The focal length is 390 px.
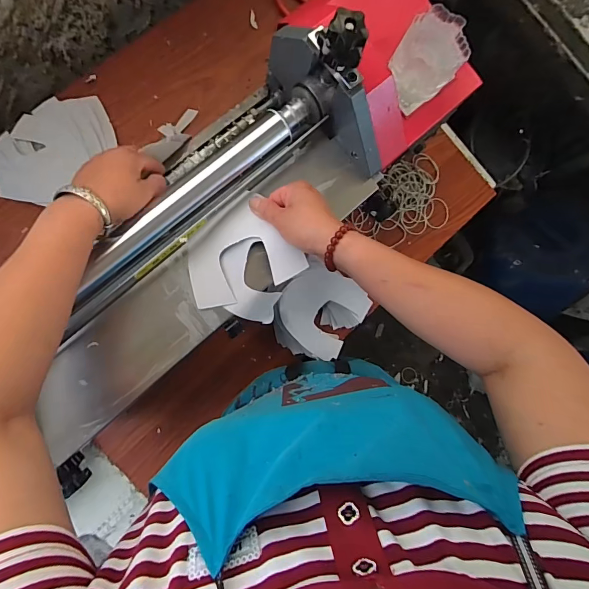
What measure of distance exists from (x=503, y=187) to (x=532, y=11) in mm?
562

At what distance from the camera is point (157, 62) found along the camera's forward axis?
2.118 ft

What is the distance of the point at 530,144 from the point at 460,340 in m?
1.00

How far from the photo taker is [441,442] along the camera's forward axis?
26.7 cm

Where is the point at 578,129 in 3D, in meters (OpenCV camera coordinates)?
(0.806, -0.469, 1.103)

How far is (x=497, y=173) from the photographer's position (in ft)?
3.80

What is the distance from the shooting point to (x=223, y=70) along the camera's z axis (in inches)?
26.21

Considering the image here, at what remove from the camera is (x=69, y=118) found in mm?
605

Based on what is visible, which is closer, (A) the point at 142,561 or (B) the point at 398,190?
(A) the point at 142,561

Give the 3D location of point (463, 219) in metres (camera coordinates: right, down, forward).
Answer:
(0.309, -0.137, 0.711)

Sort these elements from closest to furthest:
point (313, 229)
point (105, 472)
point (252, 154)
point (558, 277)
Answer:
point (313, 229) < point (252, 154) < point (105, 472) < point (558, 277)

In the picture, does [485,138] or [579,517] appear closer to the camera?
[579,517]

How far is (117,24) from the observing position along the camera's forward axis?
73.9 centimetres

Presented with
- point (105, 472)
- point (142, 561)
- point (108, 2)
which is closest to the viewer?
point (142, 561)

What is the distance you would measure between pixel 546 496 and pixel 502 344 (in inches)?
4.70

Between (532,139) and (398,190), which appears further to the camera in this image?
(532,139)

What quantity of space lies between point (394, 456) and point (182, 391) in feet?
1.56

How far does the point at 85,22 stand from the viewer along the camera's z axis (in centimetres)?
68.3

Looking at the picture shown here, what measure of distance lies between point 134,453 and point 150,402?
0.08 metres

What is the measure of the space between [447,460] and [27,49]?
0.84 metres

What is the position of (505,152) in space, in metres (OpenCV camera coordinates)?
(0.611, -0.411, 1.124)

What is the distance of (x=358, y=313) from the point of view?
0.65 meters

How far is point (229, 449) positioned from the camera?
28.9 cm
